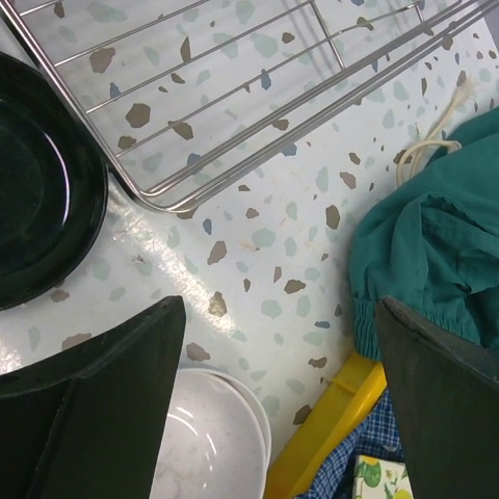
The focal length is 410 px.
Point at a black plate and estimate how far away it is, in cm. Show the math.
Position in the image: (25, 172)
Edge pixels: (23, 64), (23, 301)
Size in pixels = 301 - 64 = 237 px
Physical size ≈ 13.7 cm
Depth = focal length · physical size / size in pixels = 410 · 13.7 / 237 = 23.7 cm
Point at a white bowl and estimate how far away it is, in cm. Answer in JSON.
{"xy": [212, 456], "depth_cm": 28.3}
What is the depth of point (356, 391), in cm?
32.5
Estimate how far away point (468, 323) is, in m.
0.365
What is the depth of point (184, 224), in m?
0.301
